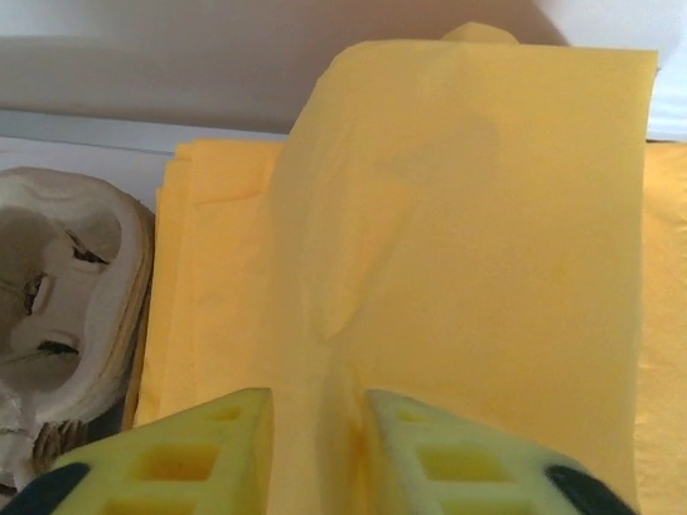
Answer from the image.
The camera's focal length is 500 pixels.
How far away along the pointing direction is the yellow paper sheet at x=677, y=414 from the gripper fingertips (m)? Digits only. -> 0.049
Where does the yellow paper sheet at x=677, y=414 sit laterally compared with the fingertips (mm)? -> right by 117
